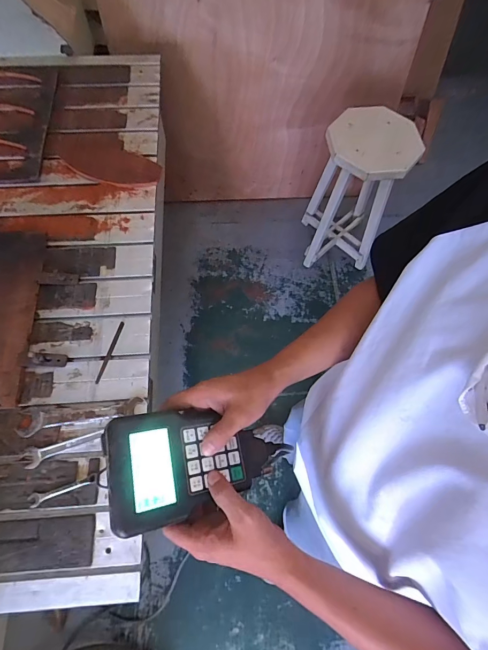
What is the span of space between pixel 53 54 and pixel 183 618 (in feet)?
6.334

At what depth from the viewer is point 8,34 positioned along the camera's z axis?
1.045 meters

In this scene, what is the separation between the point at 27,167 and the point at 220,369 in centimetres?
99.6

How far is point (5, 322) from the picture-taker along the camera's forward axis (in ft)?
2.588

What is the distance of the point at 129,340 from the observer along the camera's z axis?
0.797m

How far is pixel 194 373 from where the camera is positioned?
1521 mm

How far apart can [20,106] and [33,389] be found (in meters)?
0.880

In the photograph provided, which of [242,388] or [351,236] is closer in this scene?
[242,388]

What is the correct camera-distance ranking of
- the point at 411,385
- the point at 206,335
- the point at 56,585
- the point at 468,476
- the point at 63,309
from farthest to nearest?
the point at 206,335
the point at 63,309
the point at 56,585
the point at 411,385
the point at 468,476

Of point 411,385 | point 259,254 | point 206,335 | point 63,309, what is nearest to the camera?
point 411,385

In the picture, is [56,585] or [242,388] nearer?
[242,388]

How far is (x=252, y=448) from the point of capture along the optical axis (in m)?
0.406

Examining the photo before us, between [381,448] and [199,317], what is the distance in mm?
1331

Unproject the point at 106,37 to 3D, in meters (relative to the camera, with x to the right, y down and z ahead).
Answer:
(-0.539, -1.133, 1.372)

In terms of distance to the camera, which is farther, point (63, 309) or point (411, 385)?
point (63, 309)

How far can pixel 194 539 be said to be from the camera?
1.109ft

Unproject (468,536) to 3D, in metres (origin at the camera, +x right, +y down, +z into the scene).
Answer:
(0.150, 0.142, 0.233)

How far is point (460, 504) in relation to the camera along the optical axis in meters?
0.243

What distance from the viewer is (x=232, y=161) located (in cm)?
168.3

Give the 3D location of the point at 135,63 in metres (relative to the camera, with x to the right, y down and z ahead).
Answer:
(-0.361, -0.872, 1.162)

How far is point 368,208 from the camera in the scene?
1.709 meters

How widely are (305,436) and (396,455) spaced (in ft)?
0.622

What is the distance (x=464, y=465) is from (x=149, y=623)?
1.393 metres
